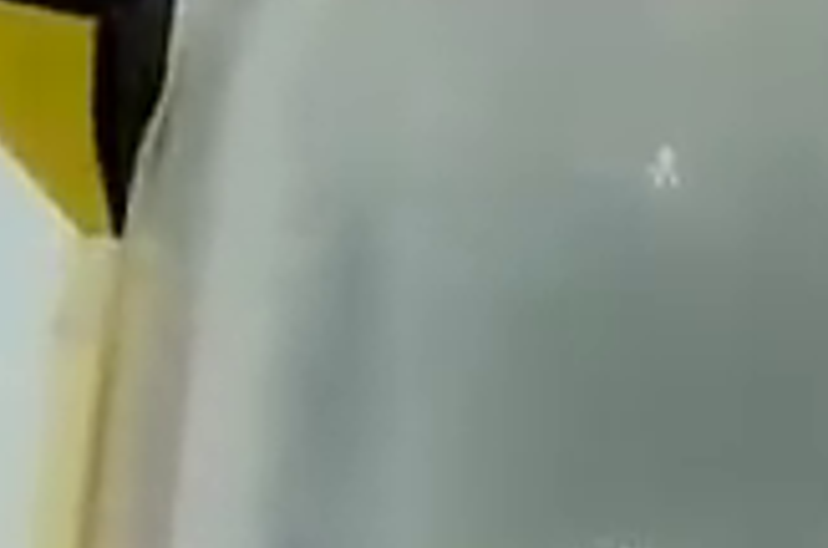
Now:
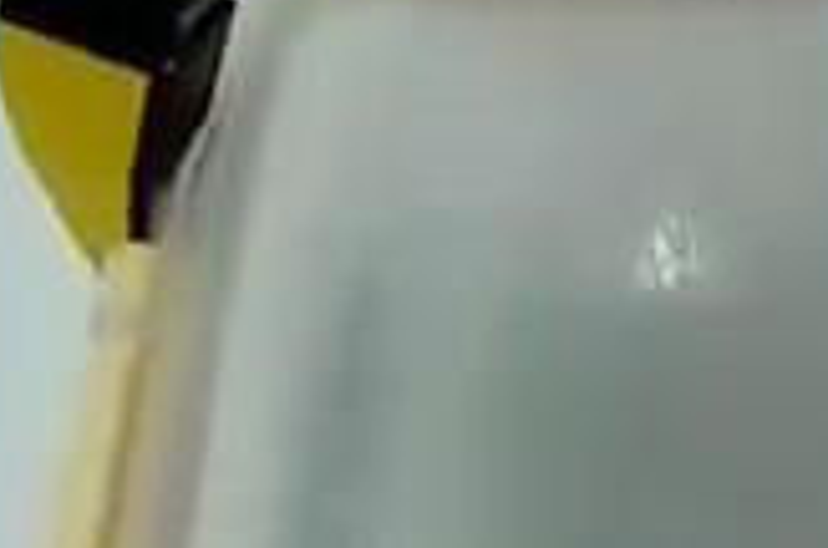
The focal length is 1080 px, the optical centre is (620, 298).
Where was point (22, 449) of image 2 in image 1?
out of view
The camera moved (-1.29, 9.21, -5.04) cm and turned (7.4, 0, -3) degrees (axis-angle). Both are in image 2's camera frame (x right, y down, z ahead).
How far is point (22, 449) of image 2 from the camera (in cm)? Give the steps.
Same point in image 1: out of view, so can't triangulate
Depth ≈ 18.7 cm
